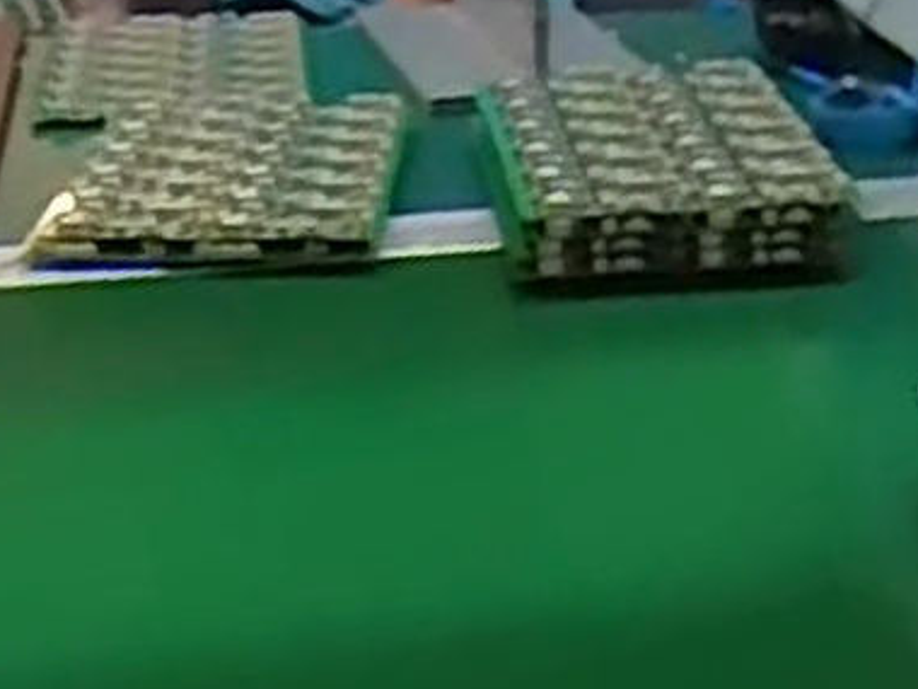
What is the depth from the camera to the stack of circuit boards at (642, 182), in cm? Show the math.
Edge pixels: (494, 189), (843, 170)
Physical size parallel to the image plane ~ 16.9 cm
Size in the image = sqrt((843 - 494)**2 + (189 - 170)**2) = 350 px
Focal length ~ 1650 px
Distance from the camera = focal length * physical size / size in the image = 1650 * 16.9 / 350 = 79.7 cm
